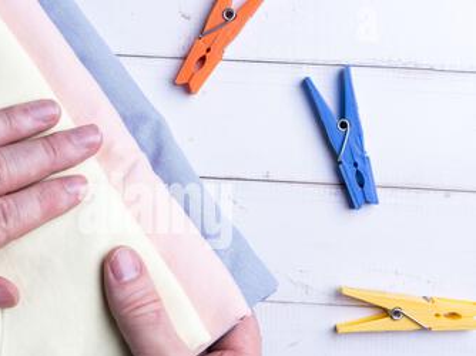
Q1. What's the biggest dimension of the blue clothespin located at x=347, y=143?
A1. Around 2.8 inches.

